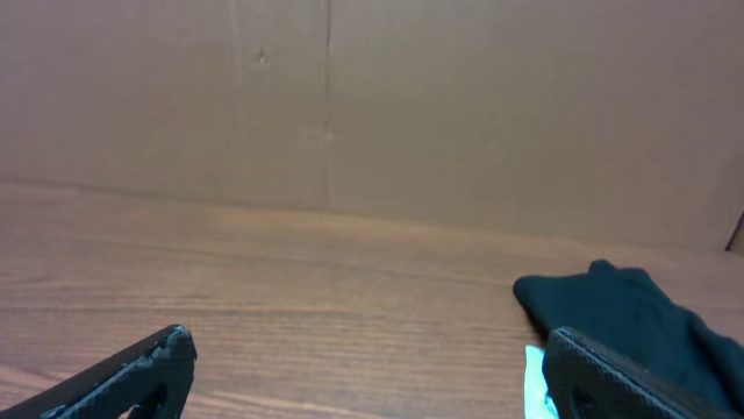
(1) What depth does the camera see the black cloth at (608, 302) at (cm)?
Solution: 39.8 centimeters
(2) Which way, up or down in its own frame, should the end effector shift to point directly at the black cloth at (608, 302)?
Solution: down
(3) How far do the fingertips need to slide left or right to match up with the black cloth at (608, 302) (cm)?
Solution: 25.4 centimeters right
